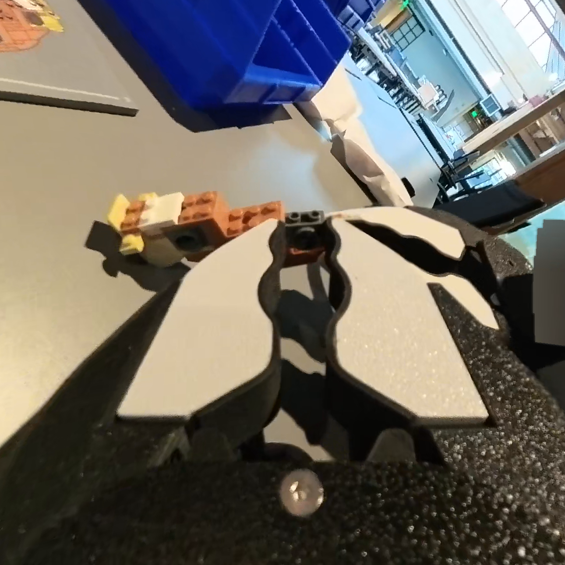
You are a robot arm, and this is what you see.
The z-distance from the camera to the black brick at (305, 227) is 0.14 m.
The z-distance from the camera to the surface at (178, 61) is 0.24 m.
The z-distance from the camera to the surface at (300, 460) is 0.18 m.
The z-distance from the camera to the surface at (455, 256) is 0.18 m.
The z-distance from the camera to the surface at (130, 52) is 0.23 m.
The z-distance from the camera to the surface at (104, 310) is 0.14 m.
